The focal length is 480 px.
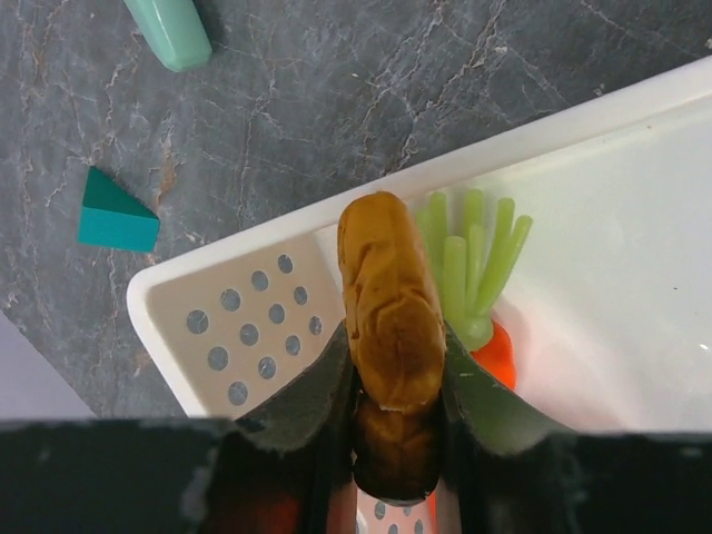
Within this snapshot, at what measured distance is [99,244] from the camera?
26.2 centimetres

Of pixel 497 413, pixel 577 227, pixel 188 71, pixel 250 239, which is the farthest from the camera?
pixel 188 71

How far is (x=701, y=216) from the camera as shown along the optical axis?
0.140 metres

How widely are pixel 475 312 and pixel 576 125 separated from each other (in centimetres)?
10.0

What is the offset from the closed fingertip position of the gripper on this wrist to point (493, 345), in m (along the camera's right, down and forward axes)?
(0.038, 0.011, 0.029)

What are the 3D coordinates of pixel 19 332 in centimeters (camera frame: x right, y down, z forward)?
(-25.5, 5.0, 39.2)

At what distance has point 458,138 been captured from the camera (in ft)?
0.556

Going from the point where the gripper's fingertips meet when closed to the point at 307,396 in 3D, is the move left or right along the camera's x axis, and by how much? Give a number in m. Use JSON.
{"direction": "left", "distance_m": 0.022}

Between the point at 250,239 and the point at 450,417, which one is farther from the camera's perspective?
the point at 250,239

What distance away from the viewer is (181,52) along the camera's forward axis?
0.611 feet

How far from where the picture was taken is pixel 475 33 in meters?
0.153

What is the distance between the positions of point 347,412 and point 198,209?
177 millimetres

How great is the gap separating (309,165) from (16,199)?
219 millimetres

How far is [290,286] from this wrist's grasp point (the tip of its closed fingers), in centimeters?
6.5

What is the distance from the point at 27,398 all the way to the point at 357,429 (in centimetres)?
42.3

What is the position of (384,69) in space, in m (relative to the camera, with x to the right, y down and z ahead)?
(0.011, -0.071, 0.172)

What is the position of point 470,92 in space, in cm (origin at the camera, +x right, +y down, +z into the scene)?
(3.9, -6.0, 16.1)

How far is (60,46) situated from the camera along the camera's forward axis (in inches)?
9.56

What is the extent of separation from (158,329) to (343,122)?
100 millimetres

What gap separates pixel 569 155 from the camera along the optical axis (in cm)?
15.2

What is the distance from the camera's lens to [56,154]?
27.9 cm

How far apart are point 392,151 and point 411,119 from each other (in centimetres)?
1.5

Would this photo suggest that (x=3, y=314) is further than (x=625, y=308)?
Yes

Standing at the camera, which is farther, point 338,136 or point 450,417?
point 338,136

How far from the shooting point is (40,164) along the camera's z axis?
289 mm

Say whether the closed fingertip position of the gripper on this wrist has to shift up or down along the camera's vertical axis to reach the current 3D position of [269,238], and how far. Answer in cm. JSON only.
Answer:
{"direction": "up", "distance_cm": 2.6}

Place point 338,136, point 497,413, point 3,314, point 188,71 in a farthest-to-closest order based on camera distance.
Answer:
point 3,314, point 188,71, point 338,136, point 497,413
